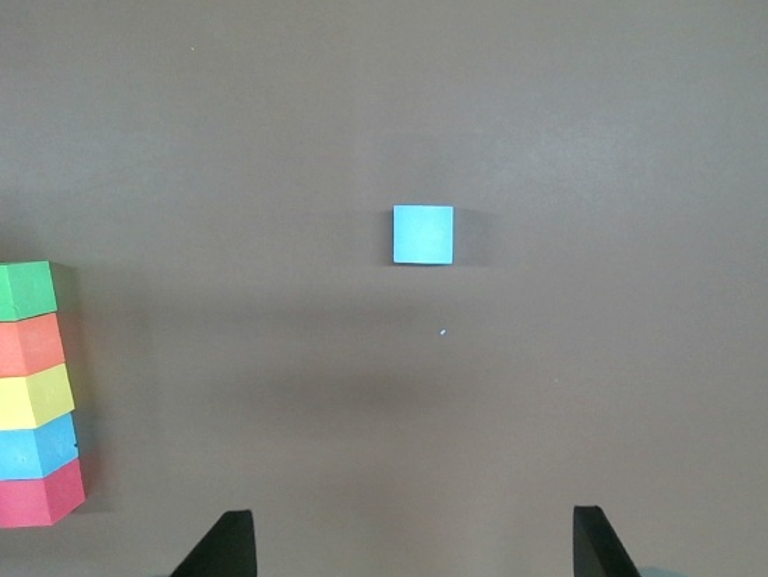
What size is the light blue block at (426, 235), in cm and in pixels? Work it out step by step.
Real size ≈ 6.0 cm
Edge pixels: (394, 235), (453, 235)
Size in the image = 453 − 394 = 59 px
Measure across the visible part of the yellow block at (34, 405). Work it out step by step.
Real size ≈ 5.7 cm
Edge pixels: (28, 376), (39, 425)
Size in the image = √((39 − 28)² + (425 − 376)²) = 50 px
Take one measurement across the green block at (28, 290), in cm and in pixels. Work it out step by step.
Real size ≈ 6.0 cm
Edge pixels: (28, 263), (28, 317)
Size in the image = 317 − 263 = 54 px
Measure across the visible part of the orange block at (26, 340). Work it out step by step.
Real size ≈ 6.0 cm
Edge pixels: (23, 320), (33, 372)
Size in the image = √((33 − 23)² + (372 − 320)²) = 53 px
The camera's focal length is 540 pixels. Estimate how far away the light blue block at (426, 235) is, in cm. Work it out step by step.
Distance from the camera = focal length × real size ÷ size in the image = 540 × 6.0 ÷ 59 = 54.9 cm
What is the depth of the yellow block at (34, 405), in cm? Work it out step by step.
Distance from the camera = focal length × real size ÷ size in the image = 540 × 5.7 ÷ 50 = 61.6 cm
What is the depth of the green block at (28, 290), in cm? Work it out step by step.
Distance from the camera = focal length × real size ÷ size in the image = 540 × 6.0 ÷ 54 = 60.0 cm
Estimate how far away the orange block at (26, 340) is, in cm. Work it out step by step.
Distance from the camera = focal length × real size ÷ size in the image = 540 × 6.0 ÷ 53 = 61.1 cm
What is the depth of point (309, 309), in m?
0.63
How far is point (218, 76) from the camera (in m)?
0.58
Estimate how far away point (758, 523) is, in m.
0.67
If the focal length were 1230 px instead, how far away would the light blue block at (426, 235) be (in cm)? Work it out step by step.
Distance from the camera = focal length × real size ÷ size in the image = 1230 × 6.0 ÷ 59 = 125.1 cm
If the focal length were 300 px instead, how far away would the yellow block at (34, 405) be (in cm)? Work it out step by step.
Distance from the camera = focal length × real size ÷ size in the image = 300 × 5.7 ÷ 50 = 34.2 cm
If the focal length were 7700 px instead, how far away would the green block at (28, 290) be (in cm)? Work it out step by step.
Distance from the camera = focal length × real size ÷ size in the image = 7700 × 6.0 ÷ 54 = 855.6 cm
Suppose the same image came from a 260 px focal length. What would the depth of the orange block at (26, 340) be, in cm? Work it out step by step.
Distance from the camera = focal length × real size ÷ size in the image = 260 × 6.0 ÷ 53 = 29.4 cm
